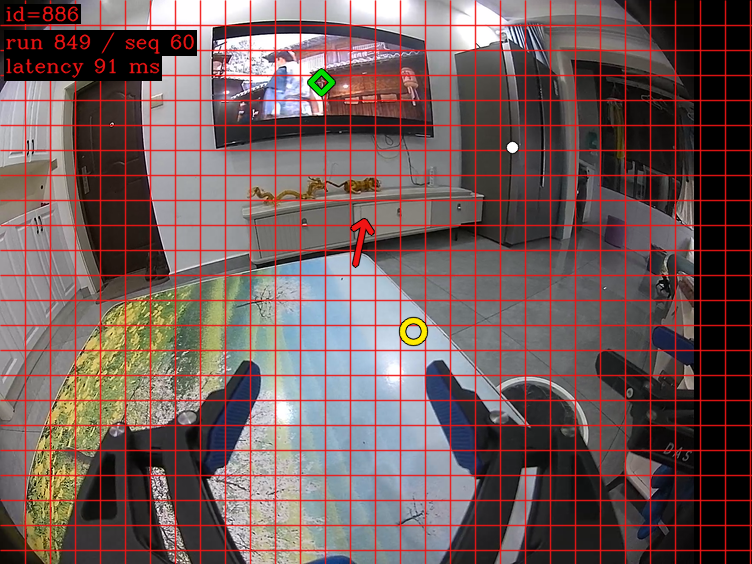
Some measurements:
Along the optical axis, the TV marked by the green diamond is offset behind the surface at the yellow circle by 0.96 metres.
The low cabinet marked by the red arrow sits 1.60 metres from the camera.
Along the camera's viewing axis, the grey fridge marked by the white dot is 1.45 metres out.
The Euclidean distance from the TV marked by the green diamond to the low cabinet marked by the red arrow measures 0.97 metres.
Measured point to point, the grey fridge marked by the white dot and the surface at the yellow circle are 1.97 metres apart.
